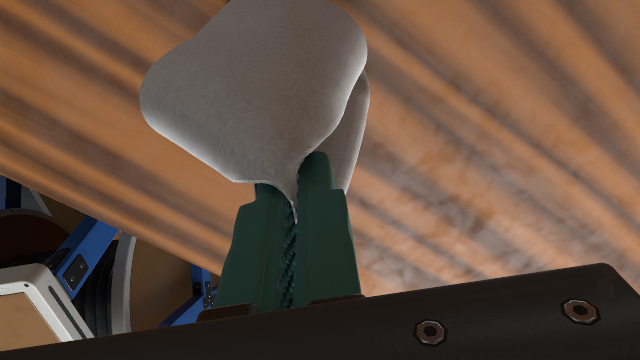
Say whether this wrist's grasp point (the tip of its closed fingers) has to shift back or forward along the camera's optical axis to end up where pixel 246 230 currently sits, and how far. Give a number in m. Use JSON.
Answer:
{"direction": "back", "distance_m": 0.043}

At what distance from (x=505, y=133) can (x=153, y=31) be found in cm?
34.9

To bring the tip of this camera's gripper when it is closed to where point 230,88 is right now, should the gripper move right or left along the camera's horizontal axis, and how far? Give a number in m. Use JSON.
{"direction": "left", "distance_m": 0.027}

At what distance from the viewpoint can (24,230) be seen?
39.47 inches

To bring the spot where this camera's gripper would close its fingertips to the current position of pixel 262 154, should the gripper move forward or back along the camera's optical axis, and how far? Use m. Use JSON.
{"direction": "back", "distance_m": 0.027}

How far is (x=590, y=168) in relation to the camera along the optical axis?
17.11 inches

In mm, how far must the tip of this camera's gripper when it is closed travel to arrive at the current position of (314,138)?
19

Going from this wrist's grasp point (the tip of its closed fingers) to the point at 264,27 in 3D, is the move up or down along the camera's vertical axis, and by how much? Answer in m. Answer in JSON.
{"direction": "up", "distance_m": 0.078}

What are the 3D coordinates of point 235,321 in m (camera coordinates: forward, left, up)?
(0.066, 0.014, -0.023)

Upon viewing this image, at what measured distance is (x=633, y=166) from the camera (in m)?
0.435

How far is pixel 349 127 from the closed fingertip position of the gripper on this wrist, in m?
0.102

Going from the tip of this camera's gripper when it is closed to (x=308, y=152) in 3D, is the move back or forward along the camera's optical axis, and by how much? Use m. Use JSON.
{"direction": "back", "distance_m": 0.020}

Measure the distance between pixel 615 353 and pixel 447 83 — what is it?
362mm

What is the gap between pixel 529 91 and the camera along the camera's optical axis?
15.36 inches

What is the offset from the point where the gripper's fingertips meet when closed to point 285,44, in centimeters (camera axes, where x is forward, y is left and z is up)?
(3.8, 0.9, 6.3)

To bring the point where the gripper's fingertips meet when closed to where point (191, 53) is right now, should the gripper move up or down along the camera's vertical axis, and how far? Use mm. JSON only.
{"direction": "up", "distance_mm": 61}

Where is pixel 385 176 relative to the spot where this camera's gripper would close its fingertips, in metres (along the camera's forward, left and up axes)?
(0.279, -0.078, 0.003)

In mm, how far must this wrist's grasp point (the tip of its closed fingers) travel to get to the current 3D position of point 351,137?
91

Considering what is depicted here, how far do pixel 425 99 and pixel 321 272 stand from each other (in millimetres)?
333

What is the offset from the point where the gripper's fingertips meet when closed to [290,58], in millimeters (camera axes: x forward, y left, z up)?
(25, 5, 53)
